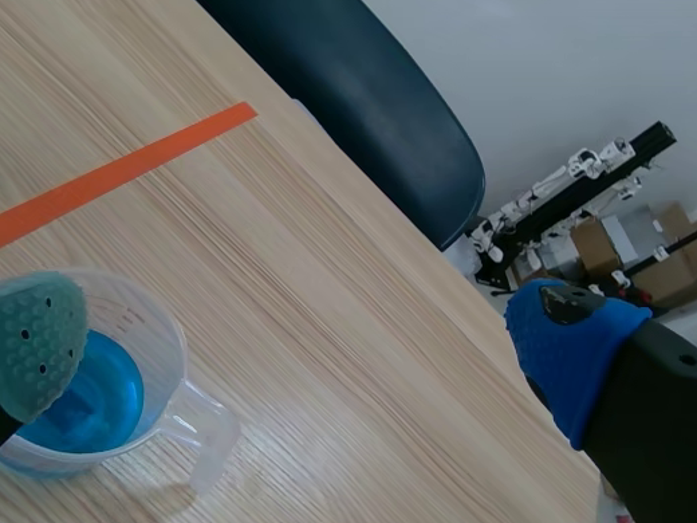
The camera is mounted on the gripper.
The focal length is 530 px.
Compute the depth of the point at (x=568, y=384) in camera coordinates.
It's roughly 9.5 centimetres from the lens.

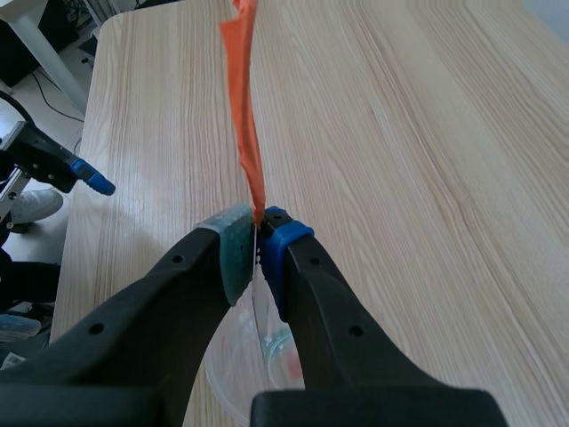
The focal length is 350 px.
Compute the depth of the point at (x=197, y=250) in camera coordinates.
It's roughly 9.2 centimetres from the lens.

